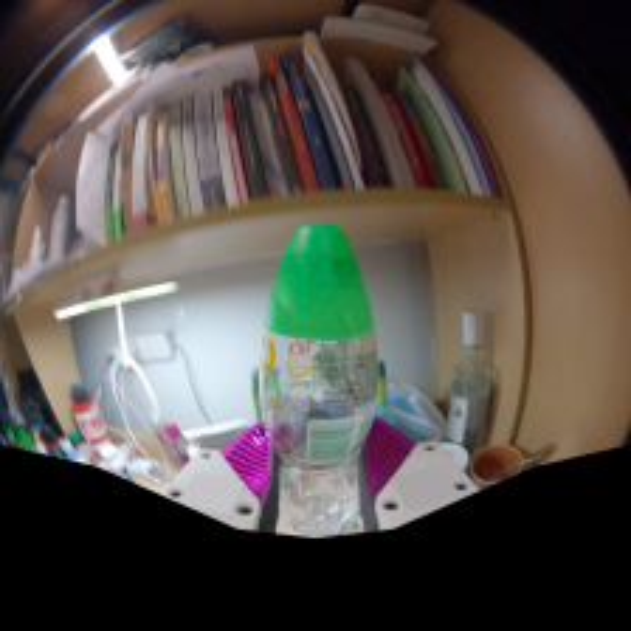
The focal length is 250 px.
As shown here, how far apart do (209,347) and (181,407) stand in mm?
202

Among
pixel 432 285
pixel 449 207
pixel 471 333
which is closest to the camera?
pixel 449 207

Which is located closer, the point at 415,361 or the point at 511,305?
the point at 511,305

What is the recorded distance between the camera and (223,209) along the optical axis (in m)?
0.206

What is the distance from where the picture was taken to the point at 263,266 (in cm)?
59.0

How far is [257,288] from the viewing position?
1.932 feet

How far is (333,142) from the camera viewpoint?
0.236 m

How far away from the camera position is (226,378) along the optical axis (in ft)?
1.928

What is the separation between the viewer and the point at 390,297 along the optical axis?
0.589 meters

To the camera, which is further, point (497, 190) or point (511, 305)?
point (511, 305)

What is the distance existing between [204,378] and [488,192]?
70.8cm

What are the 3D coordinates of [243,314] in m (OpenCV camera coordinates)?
(-0.177, -0.001, 0.587)

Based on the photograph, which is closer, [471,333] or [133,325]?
[471,333]

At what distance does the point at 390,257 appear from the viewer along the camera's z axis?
1.894 ft

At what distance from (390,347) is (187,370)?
1.732ft

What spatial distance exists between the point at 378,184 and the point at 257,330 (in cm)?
44.7

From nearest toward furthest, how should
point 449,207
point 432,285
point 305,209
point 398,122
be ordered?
point 305,209 < point 449,207 < point 398,122 < point 432,285

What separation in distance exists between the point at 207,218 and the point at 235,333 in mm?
417

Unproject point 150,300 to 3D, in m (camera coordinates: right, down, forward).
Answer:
(-0.444, -0.039, 0.555)

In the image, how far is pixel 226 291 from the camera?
58.2 cm

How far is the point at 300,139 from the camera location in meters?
0.238

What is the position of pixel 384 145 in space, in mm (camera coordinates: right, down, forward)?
(81, -200, 232)

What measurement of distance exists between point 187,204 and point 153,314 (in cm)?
43.6
